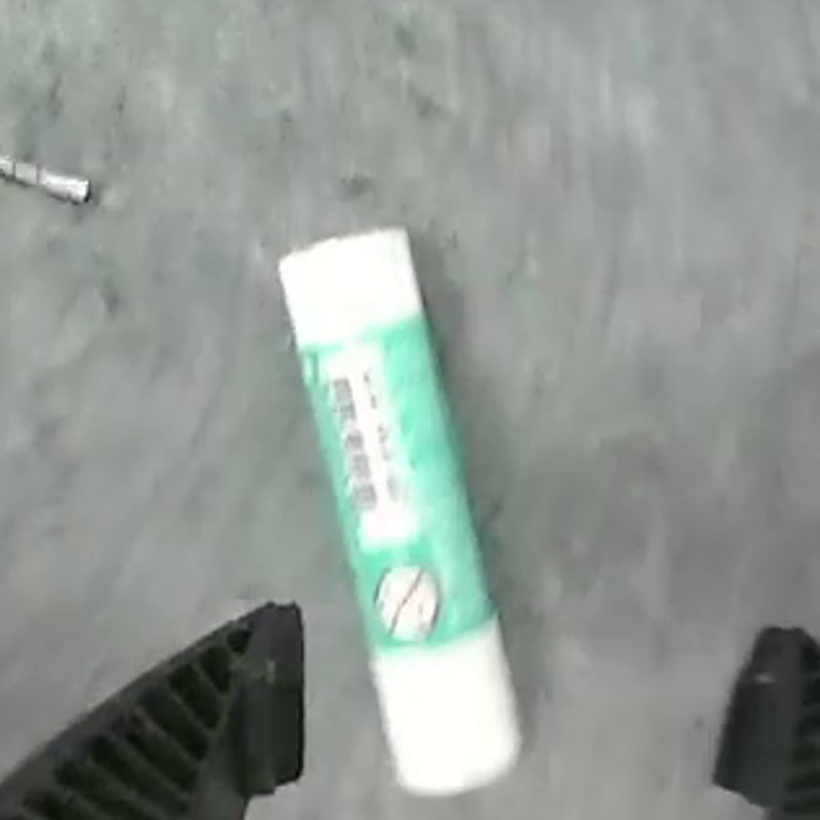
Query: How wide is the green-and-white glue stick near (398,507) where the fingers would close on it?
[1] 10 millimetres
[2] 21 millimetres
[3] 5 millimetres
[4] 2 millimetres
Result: 2
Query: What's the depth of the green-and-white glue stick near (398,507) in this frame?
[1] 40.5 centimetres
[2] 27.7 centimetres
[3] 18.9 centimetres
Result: 3
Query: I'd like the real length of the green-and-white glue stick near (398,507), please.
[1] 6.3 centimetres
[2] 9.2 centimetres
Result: 2
